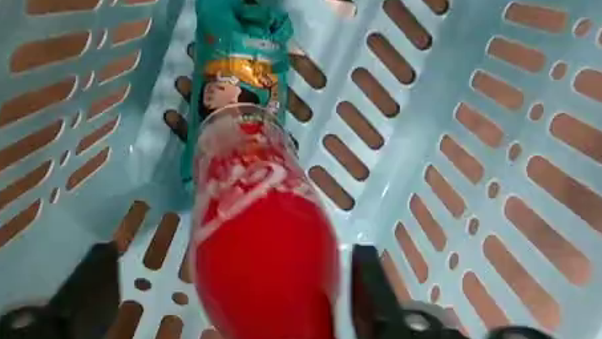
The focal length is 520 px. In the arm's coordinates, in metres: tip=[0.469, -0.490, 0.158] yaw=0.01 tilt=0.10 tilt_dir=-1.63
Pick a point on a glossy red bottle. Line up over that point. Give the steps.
Glossy red bottle: pixel (262, 278)
Where the gripper would land: (236, 266)
Gap right in the picture ≈ 0.009 m
Gap up in the picture ≈ 0.012 m, after correcting for the viewing angle (in raw pixels, the point is below the landing spot)
Picture right, in the arm's axes = (cos(yaw), sin(yaw)) = (cos(0.01), sin(0.01)) = (1.000, 0.010)
Picture up, in the arm's axes = (-sin(yaw), cos(yaw)) = (-0.010, 1.000)
Move = gap right × picture right + gap up × picture up = 0.009 × (1.000, 0.010) + 0.012 × (-0.010, 1.000) = (0.009, 0.012) m
New position = tip + move = (0.469, -0.490) + (0.009, 0.012) = (0.478, -0.478) m
Distance to move = √(0.009² + 0.012²) = 0.015 m
Already lined up (within 0.02 m)? 0.015 < 0.02, so yes
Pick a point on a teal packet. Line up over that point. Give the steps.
Teal packet: pixel (237, 40)
Where the gripper would land: (236, 266)
Gap right in the picture ≈ -0.005 m
Gap up in the picture ≈ 0.056 m
Picture right, in the arm's axes = (cos(yaw), sin(yaw)) = (cos(0.01), sin(0.01)) = (1.000, 0.010)
Picture up, in the arm's axes = (-sin(yaw), cos(yaw)) = (-0.010, 1.000)
Move = gap right × picture right + gap up × picture up = -0.005 × (1.000, 0.010) + 0.056 × (-0.010, 1.000) = (-0.006, 0.056) m
New position = tip + move = (0.469, -0.490) + (-0.006, 0.056) = (0.463, -0.434) m
Distance to move = √((-0.006)² + 0.056²) = 0.056 m
Already lined up (within 0.02 m)? 0.056 ≥ 0.02, so no
